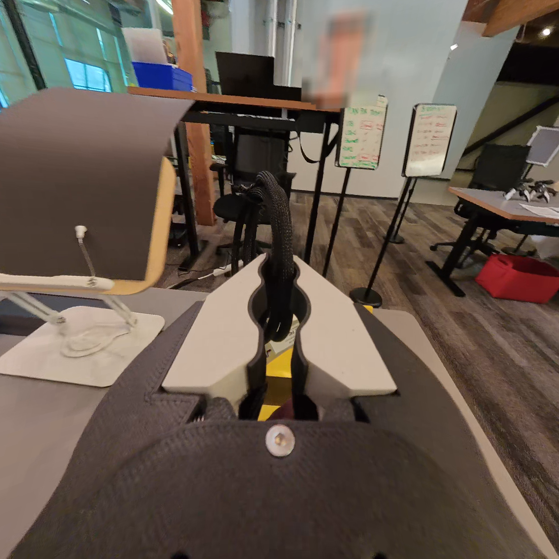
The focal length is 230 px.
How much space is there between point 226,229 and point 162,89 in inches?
61.87

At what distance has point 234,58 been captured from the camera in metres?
1.253

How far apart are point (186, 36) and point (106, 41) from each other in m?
3.793

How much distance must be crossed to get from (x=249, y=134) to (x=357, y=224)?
1962 millimetres

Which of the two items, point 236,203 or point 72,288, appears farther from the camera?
point 236,203

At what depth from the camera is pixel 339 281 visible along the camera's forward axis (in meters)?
2.027

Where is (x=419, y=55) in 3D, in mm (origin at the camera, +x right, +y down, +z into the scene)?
(1952, -3133, 3279)

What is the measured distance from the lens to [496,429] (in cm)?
107.8

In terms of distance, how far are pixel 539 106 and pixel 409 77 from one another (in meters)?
3.977

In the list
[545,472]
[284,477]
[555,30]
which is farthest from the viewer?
[555,30]

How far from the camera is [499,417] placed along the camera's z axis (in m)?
1.130

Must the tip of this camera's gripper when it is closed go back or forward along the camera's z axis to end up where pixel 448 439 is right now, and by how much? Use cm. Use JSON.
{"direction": "back", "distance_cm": 9.9}

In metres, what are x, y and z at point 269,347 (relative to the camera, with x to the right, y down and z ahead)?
(-0.012, 0.078, 0.269)

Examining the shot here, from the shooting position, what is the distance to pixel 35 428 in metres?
0.323

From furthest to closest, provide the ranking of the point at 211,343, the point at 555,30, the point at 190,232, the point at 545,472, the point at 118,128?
1. the point at 555,30
2. the point at 190,232
3. the point at 545,472
4. the point at 118,128
5. the point at 211,343

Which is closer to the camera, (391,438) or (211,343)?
(391,438)

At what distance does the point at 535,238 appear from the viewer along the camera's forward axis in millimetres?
2477

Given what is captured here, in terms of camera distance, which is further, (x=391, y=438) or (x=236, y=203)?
(x=236, y=203)

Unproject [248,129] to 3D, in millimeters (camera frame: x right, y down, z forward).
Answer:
(-243, -1173, 1837)

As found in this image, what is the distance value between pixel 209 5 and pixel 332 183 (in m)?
3.364

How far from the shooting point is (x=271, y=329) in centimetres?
12.9

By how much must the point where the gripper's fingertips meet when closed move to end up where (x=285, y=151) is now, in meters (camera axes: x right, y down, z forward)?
(0.049, -1.002, 1.716)

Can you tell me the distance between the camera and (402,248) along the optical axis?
2693 millimetres

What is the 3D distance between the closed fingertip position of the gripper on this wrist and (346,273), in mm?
2072

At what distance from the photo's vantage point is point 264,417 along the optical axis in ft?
1.105

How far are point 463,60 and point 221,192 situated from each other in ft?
21.761

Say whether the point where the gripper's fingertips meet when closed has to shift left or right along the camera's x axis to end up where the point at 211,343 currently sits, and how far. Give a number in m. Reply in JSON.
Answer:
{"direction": "left", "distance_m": 0.023}
